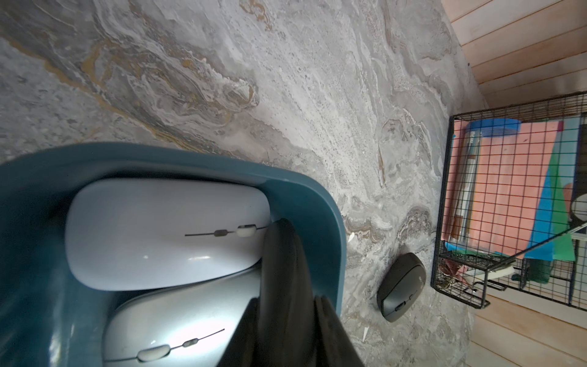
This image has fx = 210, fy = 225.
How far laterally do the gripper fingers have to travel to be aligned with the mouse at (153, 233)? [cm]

7.1 centimetres left

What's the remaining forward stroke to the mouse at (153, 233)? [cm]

2.5 centimetres

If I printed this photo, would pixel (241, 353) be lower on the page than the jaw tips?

yes

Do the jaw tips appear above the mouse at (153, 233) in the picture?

no

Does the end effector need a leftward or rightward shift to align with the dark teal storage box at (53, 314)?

left

